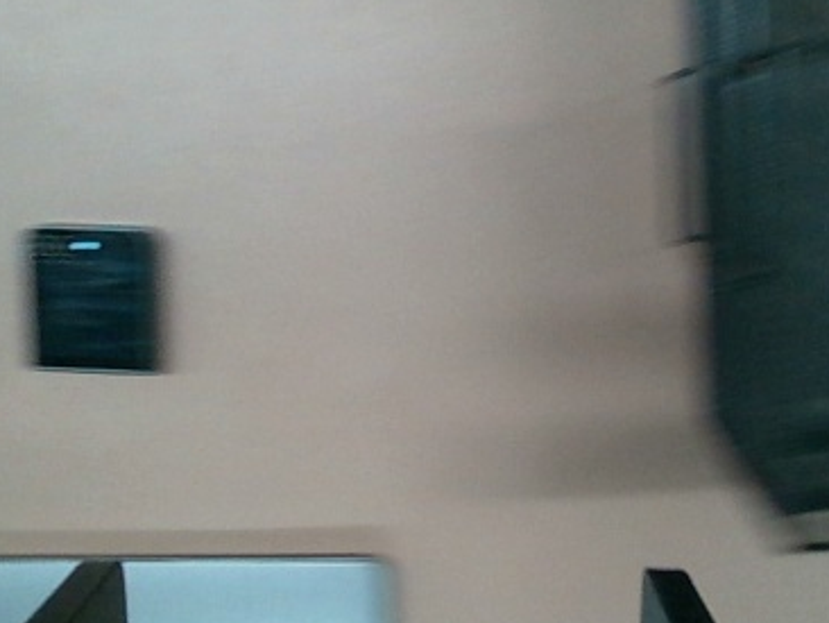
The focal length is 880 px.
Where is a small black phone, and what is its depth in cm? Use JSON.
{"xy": [93, 272], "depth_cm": 50.0}
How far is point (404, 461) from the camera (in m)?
0.508
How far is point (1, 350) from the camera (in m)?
0.510
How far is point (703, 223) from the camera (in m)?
0.431
